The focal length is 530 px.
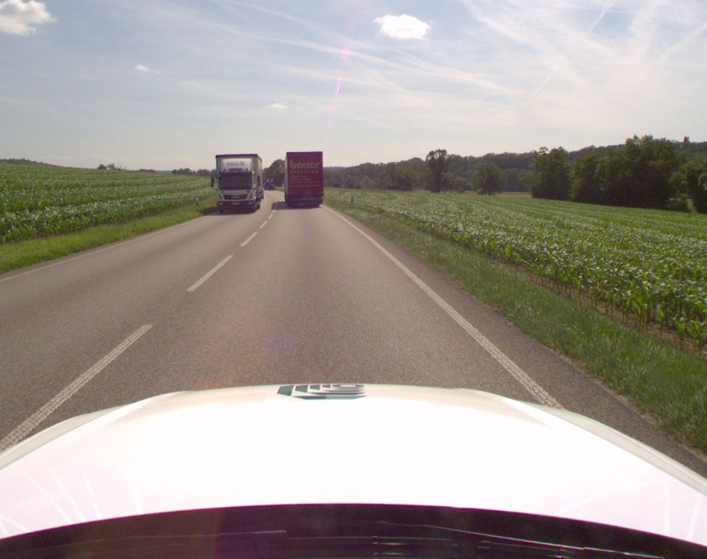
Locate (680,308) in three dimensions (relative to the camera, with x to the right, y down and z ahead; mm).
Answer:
(5314, 403, 9363)

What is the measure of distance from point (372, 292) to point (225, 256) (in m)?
5.15

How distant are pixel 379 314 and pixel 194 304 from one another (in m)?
2.46

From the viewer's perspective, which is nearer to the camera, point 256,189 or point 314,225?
point 314,225

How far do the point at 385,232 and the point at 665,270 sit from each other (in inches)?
288

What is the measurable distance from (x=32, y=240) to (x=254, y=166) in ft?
61.5

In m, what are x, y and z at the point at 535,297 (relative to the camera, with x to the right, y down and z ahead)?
(2.17, 0.17, 6.73)

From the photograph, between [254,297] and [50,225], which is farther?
[50,225]

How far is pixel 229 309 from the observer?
660cm

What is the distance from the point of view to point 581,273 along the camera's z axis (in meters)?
12.2

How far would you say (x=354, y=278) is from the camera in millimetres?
8772

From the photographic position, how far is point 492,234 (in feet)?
59.5

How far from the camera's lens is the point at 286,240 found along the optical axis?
15066 millimetres

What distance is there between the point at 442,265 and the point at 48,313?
6.36 meters

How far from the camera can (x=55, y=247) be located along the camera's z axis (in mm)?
12480

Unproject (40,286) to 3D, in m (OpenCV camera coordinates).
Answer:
(-5.17, 0.12, 8.46)

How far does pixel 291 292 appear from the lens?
7.68 meters

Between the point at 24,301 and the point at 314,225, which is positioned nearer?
the point at 24,301

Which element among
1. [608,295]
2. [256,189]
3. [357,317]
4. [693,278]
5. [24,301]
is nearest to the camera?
[357,317]

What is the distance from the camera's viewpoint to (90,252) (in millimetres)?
12936

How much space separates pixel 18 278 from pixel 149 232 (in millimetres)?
9318

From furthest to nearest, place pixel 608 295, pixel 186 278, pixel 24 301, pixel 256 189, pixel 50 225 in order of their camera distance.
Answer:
pixel 256 189
pixel 50 225
pixel 608 295
pixel 186 278
pixel 24 301

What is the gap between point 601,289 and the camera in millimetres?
10176
